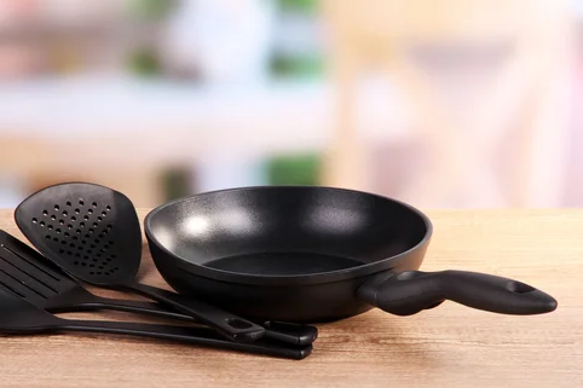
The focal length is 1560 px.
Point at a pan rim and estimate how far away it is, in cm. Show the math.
Position in the image: (286, 277)
Edge pixels: (148, 241), (426, 245)
Apparent size = sqrt((426 - 148)**2 + (245 - 241)**2) = 278 px
Actual size ~ 21.5 cm
Distance = focal length * actual size / apparent size = 1560 * 21.5 / 278 = 120.6 cm
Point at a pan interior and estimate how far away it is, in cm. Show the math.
Position in the image: (286, 230)
Edge pixels: (150, 230), (426, 230)
Apparent size = 426 - 150 = 276 px
Actual size ~ 24.8 cm
Distance = focal length * actual size / apparent size = 1560 * 24.8 / 276 = 140.2 cm
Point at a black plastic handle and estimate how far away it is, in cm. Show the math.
Position in the image: (162, 312)
Edge pixels: (48, 300), (317, 336)
Apparent size = sqrt((317 - 48)**2 + (336 - 300)**2) = 271 px
Actual size ~ 21.9 cm
Distance = focal length * actual size / apparent size = 1560 * 21.9 / 271 = 126.1 cm
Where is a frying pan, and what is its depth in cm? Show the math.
Position in the image: (315, 255)
Edge pixels: (148, 233), (554, 299)
Apparent size = sqrt((554 - 148)**2 + (299 - 233)**2) = 411 px
Actual size ~ 36.0 cm
Distance = focal length * actual size / apparent size = 1560 * 36.0 / 411 = 136.6 cm
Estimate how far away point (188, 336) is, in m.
1.22
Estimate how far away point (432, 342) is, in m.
1.23
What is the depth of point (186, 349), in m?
1.22
